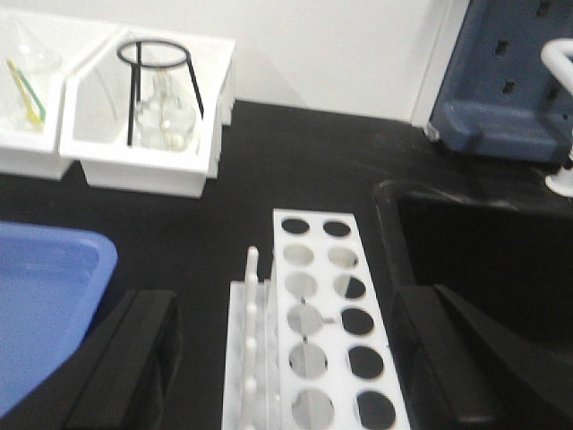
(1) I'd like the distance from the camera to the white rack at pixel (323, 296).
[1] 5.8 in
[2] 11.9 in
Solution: [2] 11.9 in
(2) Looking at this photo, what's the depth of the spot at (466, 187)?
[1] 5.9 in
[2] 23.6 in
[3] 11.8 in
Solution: [2] 23.6 in
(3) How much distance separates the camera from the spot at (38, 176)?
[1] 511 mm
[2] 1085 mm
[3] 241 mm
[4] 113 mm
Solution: [1] 511 mm
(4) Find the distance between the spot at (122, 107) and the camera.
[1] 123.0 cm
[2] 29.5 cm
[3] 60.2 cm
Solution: [3] 60.2 cm
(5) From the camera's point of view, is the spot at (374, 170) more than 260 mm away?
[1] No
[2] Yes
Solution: [2] Yes
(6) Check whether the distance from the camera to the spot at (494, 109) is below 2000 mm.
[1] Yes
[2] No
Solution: [1] Yes
